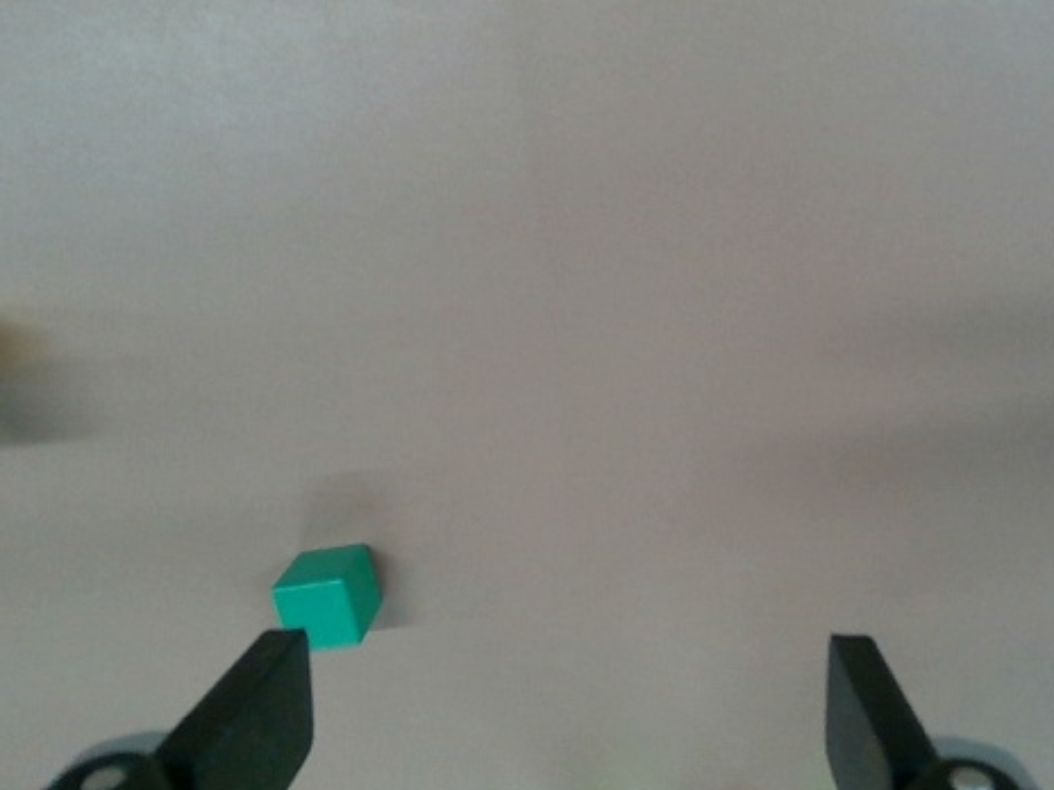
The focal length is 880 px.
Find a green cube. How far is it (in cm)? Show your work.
Pixel: (325, 595)
Opposite edges: (275, 606), (380, 591)
Apparent span = √((380 - 275)² + (606 - 591)²) = 106 px
True span ≈ 6.9 cm
Depth = focal length · true span / apparent span = 880 · 6.9 / 106 = 57.3 cm
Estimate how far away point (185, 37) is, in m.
0.525
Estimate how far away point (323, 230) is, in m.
0.552
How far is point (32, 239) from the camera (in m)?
0.552
